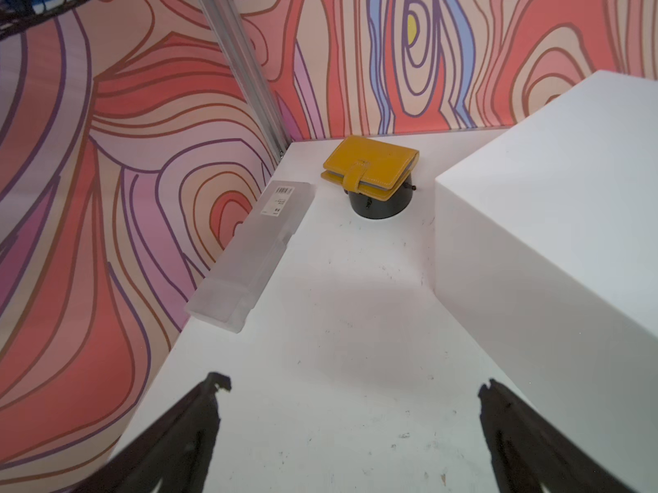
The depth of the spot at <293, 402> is 25.8 centimeters.
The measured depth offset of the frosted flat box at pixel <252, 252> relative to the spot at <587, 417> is 20.9 centimeters.
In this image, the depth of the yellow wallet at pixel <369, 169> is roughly 32.9 centimeters.
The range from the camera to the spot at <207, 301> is 33.0 centimeters.
